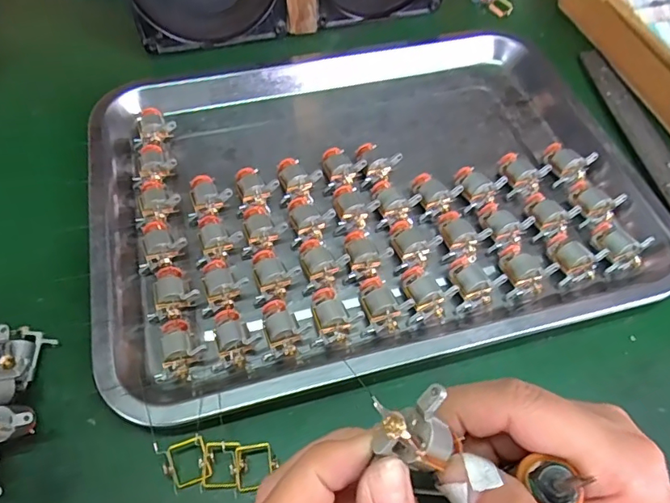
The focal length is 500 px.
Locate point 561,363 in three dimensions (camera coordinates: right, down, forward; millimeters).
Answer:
(131, 65, 286)

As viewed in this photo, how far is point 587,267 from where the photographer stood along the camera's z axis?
298mm

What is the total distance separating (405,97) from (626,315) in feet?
0.742

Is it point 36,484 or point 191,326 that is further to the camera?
point 191,326

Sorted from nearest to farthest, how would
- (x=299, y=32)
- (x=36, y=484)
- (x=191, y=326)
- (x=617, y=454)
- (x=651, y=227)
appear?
(x=617, y=454), (x=36, y=484), (x=191, y=326), (x=651, y=227), (x=299, y=32)

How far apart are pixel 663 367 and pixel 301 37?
376 mm

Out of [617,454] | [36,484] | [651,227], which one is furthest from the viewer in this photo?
[651,227]

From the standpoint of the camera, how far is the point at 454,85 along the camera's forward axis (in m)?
0.412

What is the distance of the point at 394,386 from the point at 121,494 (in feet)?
0.483

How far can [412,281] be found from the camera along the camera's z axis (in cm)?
29.5

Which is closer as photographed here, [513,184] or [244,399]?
[244,399]

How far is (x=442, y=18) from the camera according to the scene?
2.050 ft

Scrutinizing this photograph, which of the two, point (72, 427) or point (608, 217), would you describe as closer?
point (72, 427)

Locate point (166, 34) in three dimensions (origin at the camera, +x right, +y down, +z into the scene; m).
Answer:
(-0.137, -0.177, 0.416)

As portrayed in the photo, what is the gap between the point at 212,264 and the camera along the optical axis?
0.984 feet

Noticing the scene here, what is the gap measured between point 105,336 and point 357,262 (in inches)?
5.74

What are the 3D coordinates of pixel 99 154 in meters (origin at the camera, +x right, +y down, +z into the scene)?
(-0.159, -0.065, 0.341)

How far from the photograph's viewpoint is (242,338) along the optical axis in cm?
26.8

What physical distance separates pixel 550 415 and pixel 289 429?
0.148 meters

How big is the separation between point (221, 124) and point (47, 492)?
260 mm

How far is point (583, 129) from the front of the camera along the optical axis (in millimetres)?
366

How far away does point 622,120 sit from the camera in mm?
384

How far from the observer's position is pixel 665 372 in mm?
279
